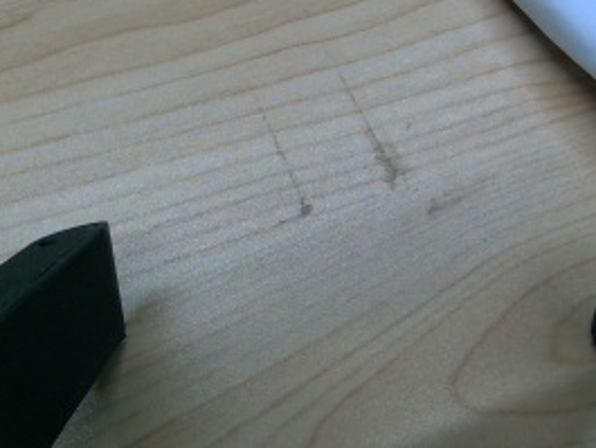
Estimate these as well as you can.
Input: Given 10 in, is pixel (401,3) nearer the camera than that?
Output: yes
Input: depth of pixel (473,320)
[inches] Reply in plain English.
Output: The distance between the lens and pixel (473,320) is 3.8 in.
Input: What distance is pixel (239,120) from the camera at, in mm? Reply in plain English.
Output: The depth of pixel (239,120) is 118 mm.
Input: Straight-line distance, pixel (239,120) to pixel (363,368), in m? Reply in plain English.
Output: distance from pixel (239,120) to pixel (363,368) is roughly 0.064 m
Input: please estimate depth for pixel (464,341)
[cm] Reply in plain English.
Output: The distance from the camera to pixel (464,341) is 9.4 cm.
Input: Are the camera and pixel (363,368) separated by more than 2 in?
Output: yes
